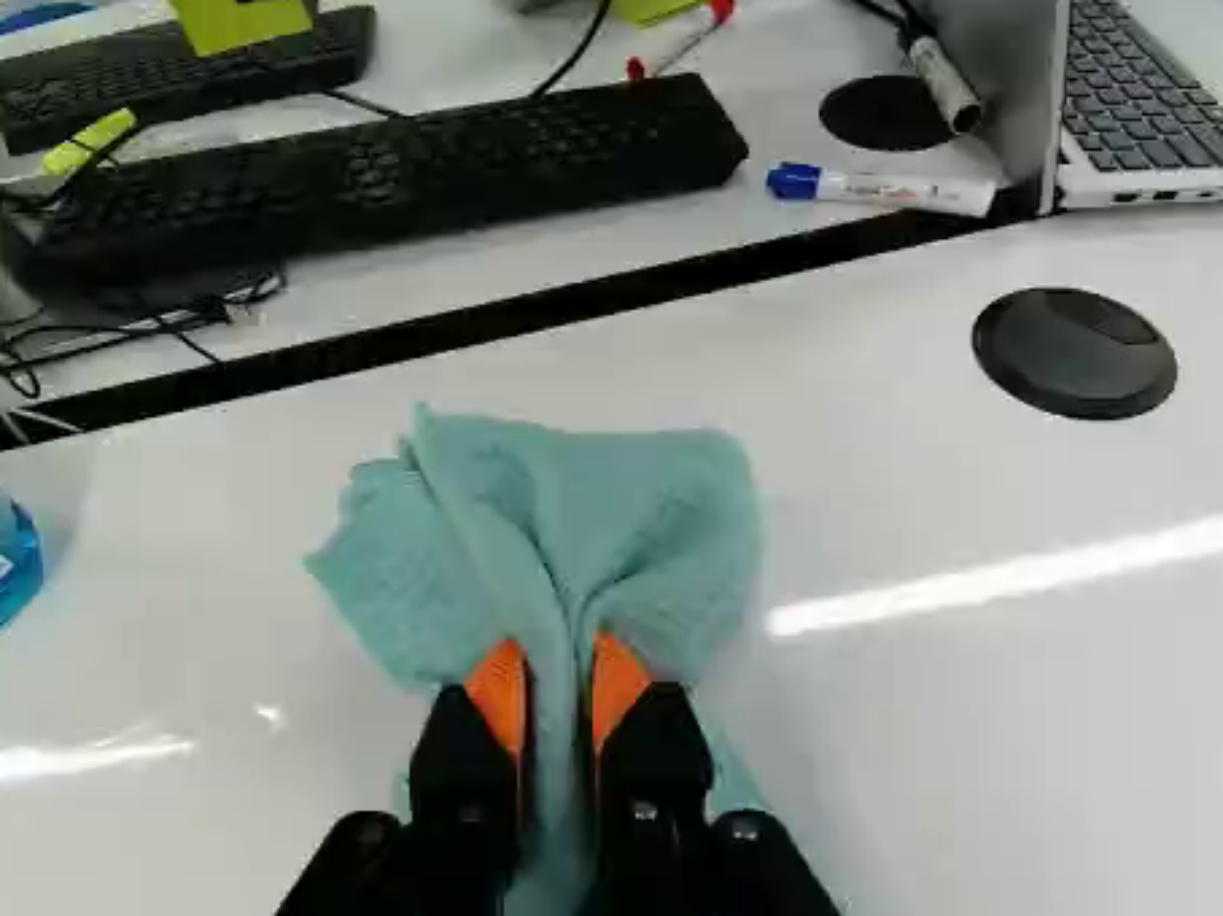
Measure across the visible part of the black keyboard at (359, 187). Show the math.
Real span ≈ 42.9 cm
Edge pixels: (38, 242), (728, 124)
Span in pixels = √((728 − 38)² + (242 − 124)²) = 700 px
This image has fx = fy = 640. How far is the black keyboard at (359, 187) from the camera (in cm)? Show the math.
Distance = focal length × real span / span in pixels = 640 × 42.9 / 700 = 39.2 cm
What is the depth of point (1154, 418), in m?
0.29
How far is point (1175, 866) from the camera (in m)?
0.21
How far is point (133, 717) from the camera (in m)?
0.28
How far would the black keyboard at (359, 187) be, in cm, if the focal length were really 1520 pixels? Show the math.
Distance = focal length × real span / span in pixels = 1520 × 42.9 / 700 = 93.2 cm
